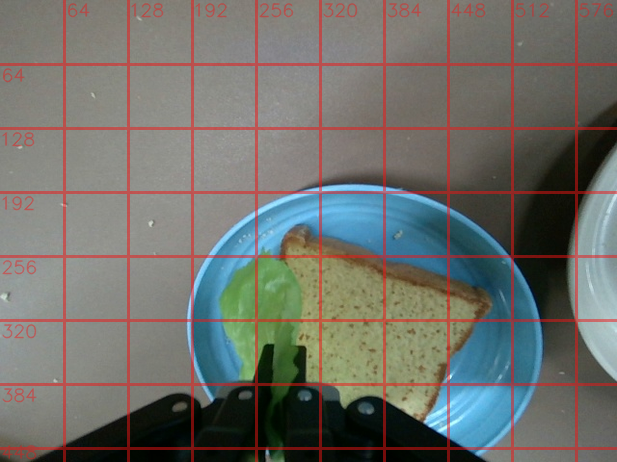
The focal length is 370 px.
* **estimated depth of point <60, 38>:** 210 mm
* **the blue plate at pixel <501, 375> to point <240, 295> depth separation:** 33 mm
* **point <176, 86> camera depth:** 207 mm
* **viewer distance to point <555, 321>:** 212 mm
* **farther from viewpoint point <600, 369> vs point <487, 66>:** point <600, 369>
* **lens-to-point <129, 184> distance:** 231 mm
